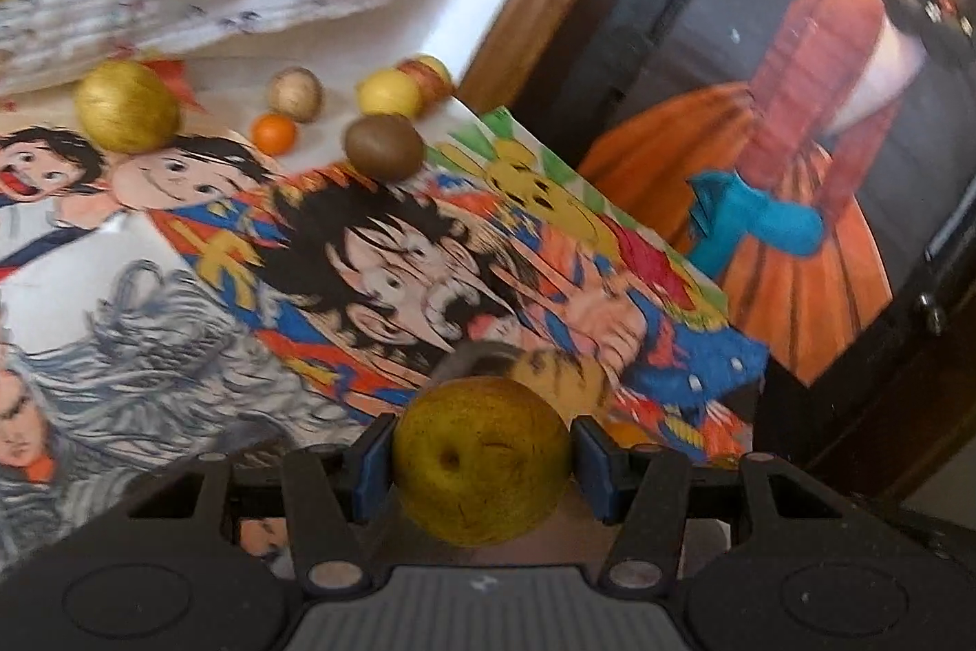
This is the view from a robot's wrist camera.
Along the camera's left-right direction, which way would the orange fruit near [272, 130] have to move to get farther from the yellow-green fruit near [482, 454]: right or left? Left.
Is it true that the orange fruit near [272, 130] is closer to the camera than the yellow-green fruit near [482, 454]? No.
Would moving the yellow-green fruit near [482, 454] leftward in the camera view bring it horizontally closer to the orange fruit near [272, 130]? Yes.
